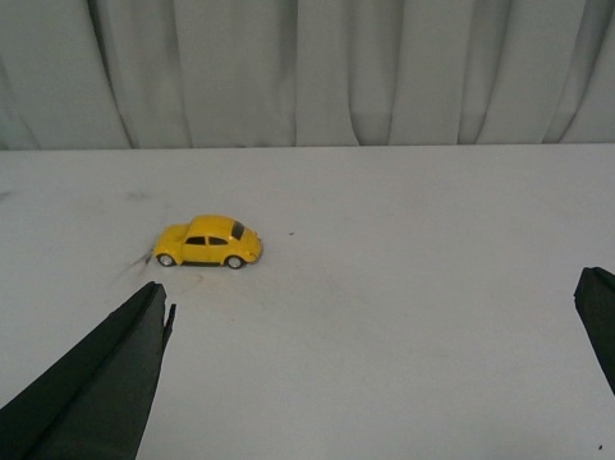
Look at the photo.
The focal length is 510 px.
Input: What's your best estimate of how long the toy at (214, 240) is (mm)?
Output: 97 millimeters
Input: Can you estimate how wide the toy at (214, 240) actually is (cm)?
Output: 4.6 centimeters
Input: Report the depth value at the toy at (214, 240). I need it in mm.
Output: 459 millimeters
